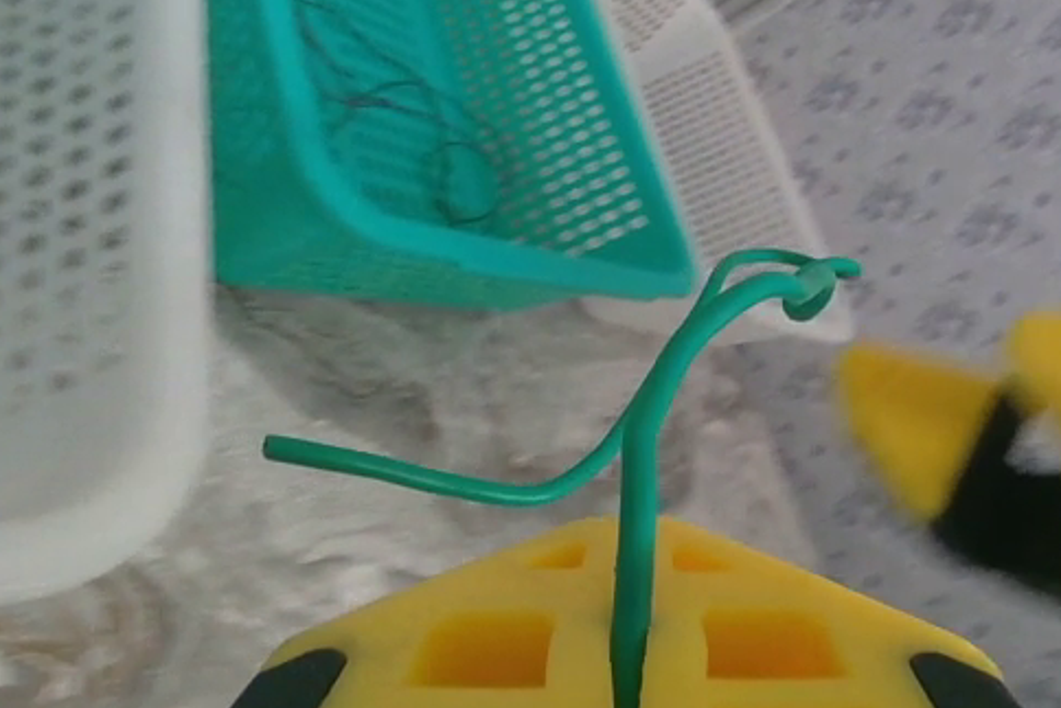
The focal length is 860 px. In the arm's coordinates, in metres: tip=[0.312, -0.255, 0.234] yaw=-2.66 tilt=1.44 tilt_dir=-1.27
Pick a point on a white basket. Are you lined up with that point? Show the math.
White basket: at (55, 207)
Spot straight below the gripper: below the image
Gap right in the image ≈ -0.055 m
Gap up in the image ≈ 0.124 m
Image right, in the arm's axes = (cos(yaw), sin(yaw)) = (cos(-2.66), sin(-2.66)) = (-0.886, -0.463)
Image up, in the arm's axes = (-sin(yaw), cos(yaw)) = (0.463, -0.886)
Move = gap right * image right + gap up * image up = -0.055 * (-0.886, -0.463) + 0.124 * (0.463, -0.886) = (0.106, -0.084) m
New position = tip + move = (0.312, -0.255) + (0.106, -0.084) = (0.418, -0.339) m
Distance to move = sqrt(0.106^2 + (-0.084)^2) = 0.135 m
Lined up (within 0.02 m)? 0.135 >= 0.02, so no
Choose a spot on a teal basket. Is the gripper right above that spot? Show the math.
Teal basket: at (430, 141)
Spot straight below the gripper: below the image
Gap right in the image ≈ 0.075 m
Gap up in the image ≈ 0.376 m
Image right, in the arm's axes = (cos(yaw), sin(yaw)) = (cos(-2.66), sin(-2.66)) = (-0.886, -0.463)
Image up, in the arm's axes = (-sin(yaw), cos(yaw)) = (0.463, -0.886)
Move = gap right * image right + gap up * image up = 0.075 * (-0.886, -0.463) + 0.376 * (0.463, -0.886) = (0.108, -0.368) m
New position = tip + move = (0.312, -0.255) + (0.108, -0.368) = (0.420, -0.623) m
Distance to move = sqrt(0.108^2 + (-0.368)^2) = 0.384 m
Lined up (within 0.02 m)? 0.384 >= 0.02, so no
